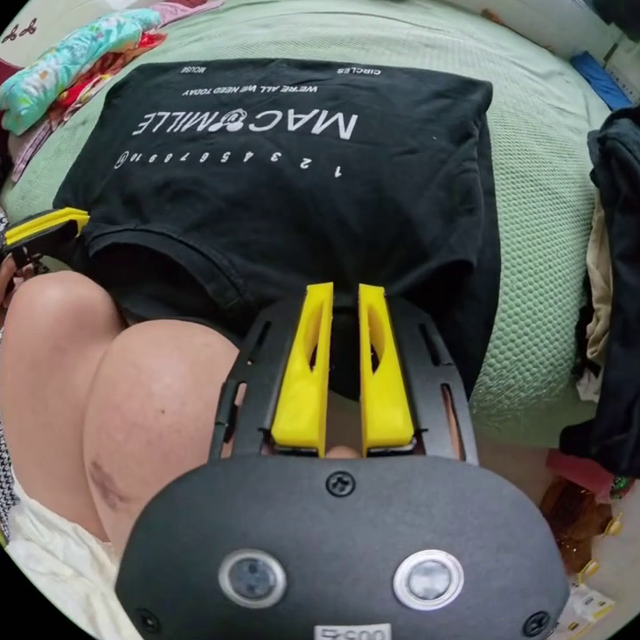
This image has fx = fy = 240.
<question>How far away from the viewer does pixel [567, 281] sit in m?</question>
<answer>It's about 0.158 metres away.</answer>
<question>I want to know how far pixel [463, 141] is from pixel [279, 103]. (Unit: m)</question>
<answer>Close to 0.213 metres.</answer>
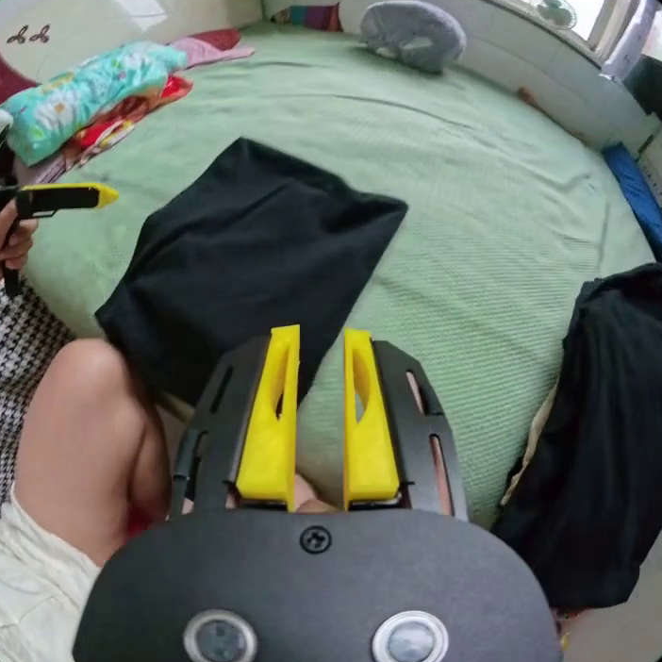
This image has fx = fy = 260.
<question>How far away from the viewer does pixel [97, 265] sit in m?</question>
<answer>It's about 0.319 metres away.</answer>
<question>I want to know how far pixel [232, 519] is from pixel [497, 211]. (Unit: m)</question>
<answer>Close to 0.537 metres.</answer>
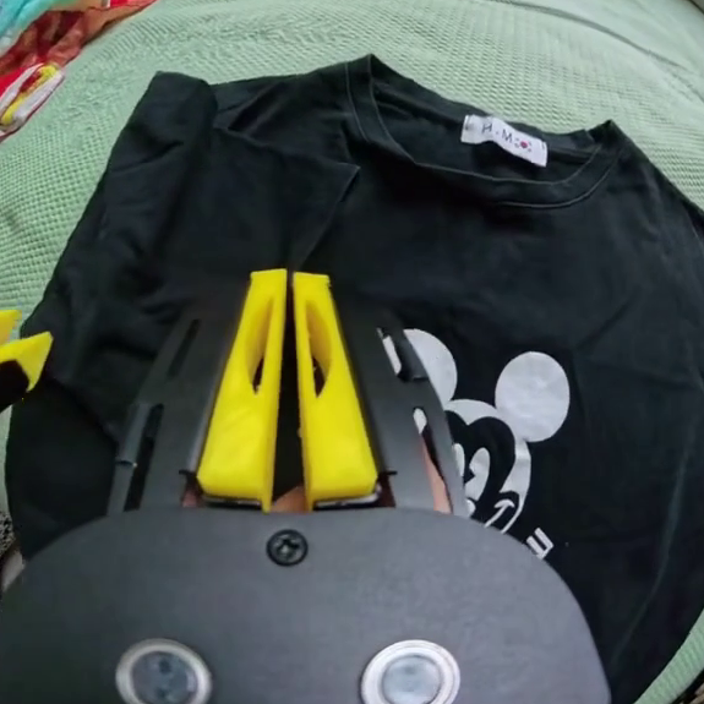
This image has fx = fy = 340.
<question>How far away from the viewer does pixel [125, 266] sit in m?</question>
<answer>It's about 0.161 metres away.</answer>
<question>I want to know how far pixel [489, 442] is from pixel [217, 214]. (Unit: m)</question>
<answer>Close to 0.203 metres.</answer>
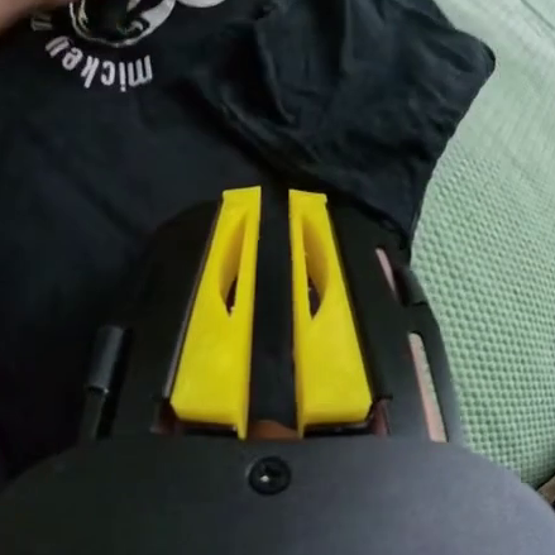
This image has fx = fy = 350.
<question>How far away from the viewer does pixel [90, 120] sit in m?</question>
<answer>It's about 0.175 metres away.</answer>
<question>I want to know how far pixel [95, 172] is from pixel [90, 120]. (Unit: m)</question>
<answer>Close to 0.035 metres.</answer>
